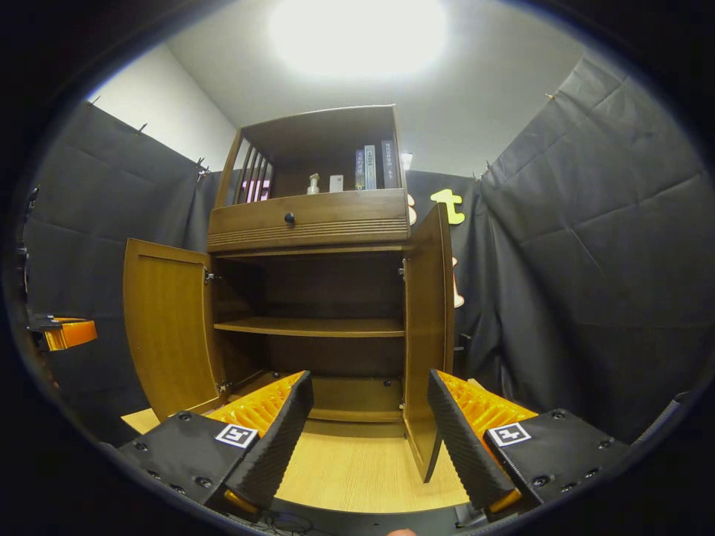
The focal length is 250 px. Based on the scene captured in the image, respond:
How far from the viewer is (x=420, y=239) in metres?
0.371

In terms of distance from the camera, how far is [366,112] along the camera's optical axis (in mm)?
652

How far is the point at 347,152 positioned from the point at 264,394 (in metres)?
1.009

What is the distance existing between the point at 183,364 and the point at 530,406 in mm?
1323

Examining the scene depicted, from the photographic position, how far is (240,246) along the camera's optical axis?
0.572 metres

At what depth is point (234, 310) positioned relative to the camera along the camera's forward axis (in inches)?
27.69

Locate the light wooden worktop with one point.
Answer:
(354, 476)

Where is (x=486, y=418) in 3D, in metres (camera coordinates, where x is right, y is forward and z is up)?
(0.056, 0.075, -0.076)

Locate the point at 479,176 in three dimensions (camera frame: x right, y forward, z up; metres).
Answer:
(0.869, 1.456, 0.764)

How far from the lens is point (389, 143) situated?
732 mm

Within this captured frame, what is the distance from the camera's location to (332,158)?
0.938 metres

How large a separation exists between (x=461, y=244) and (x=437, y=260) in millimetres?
1184

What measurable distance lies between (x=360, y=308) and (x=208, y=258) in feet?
1.850

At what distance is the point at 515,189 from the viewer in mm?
936

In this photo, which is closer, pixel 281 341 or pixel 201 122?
pixel 281 341

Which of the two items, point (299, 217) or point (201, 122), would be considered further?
point (201, 122)

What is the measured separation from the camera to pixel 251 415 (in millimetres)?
83
